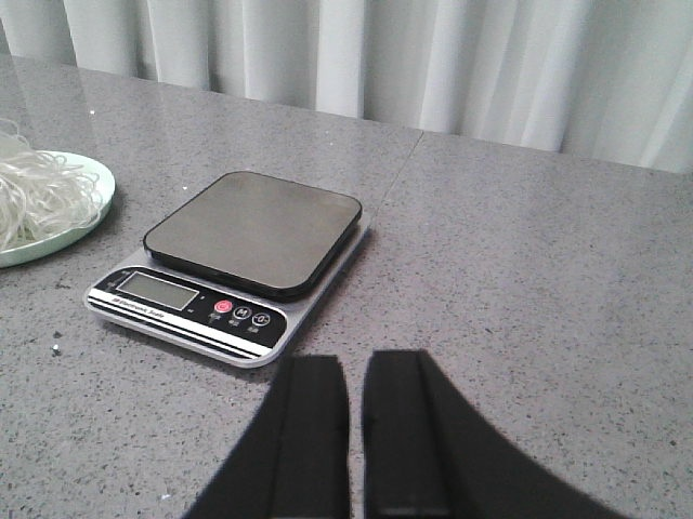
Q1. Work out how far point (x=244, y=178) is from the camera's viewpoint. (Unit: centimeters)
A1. I'd say 49.4 cm.

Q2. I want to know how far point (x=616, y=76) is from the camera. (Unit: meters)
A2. 0.636 m.

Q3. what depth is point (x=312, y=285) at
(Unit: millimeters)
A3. It's roughly 396 mm from the lens.

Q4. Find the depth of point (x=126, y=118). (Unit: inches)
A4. It's 27.0 in away.

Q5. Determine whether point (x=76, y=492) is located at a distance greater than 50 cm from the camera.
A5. No.

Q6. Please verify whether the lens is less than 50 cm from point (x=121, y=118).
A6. No.

